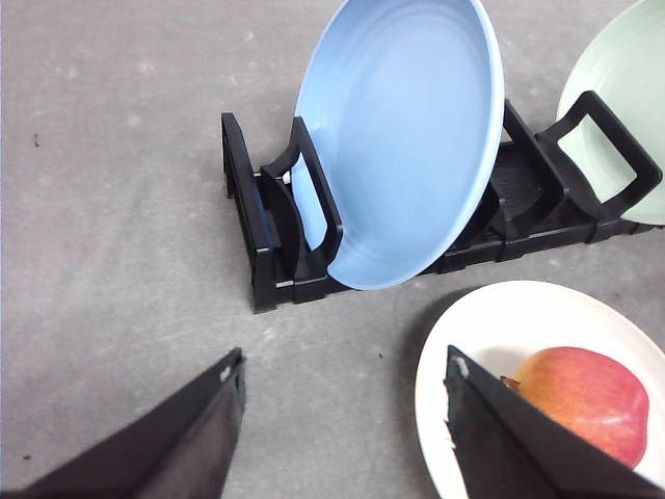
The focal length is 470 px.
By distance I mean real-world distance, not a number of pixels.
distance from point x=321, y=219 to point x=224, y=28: 0.292m
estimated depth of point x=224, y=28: 0.518m
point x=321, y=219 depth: 0.360m
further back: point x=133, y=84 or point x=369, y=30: Point x=133, y=84
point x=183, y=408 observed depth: 0.093m
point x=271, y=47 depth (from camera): 0.513m
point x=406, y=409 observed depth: 0.320m
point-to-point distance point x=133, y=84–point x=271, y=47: 0.151m
